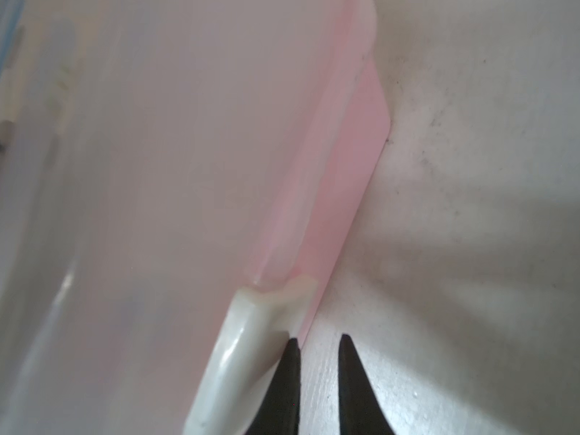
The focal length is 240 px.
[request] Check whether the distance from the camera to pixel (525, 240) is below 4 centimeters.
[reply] No.
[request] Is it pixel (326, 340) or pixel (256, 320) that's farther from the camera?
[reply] Pixel (326, 340).
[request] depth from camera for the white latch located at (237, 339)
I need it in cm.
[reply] Somewhere near 7.4 centimeters.
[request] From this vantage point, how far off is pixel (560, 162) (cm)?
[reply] Somewhere near 9.9 centimeters.
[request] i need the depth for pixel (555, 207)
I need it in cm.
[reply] 9.8 centimeters.
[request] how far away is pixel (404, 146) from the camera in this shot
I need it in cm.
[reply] Close to 13.9 centimeters.
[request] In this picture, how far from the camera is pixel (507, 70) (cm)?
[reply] Roughly 11.6 centimeters.
